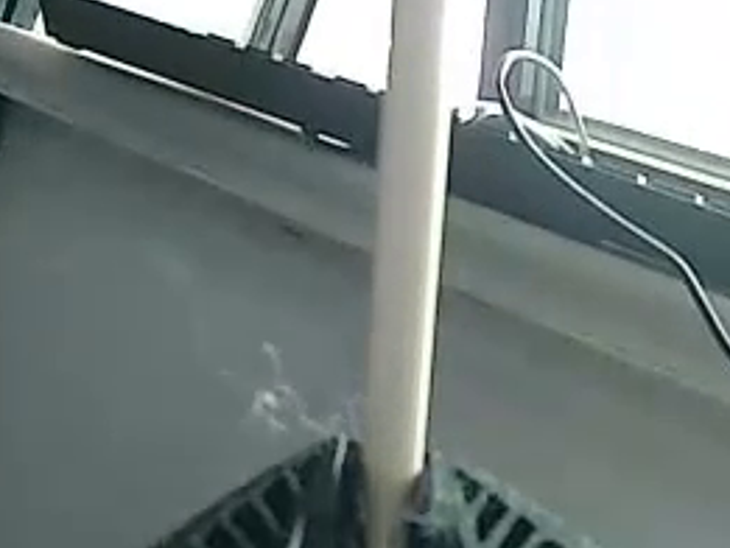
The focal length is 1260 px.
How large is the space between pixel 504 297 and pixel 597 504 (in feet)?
0.243

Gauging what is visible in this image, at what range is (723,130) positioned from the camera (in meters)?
0.843

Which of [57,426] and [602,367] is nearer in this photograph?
[602,367]

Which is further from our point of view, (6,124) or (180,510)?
(6,124)

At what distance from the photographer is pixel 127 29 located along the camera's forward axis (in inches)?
20.80

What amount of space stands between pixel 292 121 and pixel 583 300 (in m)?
0.141

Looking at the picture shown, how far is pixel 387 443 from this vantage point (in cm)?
12.1

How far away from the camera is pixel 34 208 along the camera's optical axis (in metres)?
0.619

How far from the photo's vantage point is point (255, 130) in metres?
0.491

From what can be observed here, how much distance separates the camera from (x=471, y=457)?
44.4 cm

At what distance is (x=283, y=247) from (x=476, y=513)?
0.404 meters

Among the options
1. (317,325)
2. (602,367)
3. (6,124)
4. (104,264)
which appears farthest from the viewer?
(6,124)

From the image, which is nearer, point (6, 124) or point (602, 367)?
point (602, 367)

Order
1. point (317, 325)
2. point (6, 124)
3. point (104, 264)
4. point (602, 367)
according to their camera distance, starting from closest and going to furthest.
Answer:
point (602, 367) < point (317, 325) < point (104, 264) < point (6, 124)

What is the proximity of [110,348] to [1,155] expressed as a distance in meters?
0.134

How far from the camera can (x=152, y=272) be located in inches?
22.10

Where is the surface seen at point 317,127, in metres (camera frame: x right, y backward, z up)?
(-0.017, -0.464, 0.054)

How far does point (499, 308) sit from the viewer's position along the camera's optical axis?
17.44 inches

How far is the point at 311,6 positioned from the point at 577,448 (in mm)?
469

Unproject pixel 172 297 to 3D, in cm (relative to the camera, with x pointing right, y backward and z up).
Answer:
(-8.3, -55.1, -1.0)

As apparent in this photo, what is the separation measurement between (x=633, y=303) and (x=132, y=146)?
10.03 inches

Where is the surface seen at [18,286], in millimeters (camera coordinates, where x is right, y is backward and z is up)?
(-165, -619, -6)

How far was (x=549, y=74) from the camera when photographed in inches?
35.66
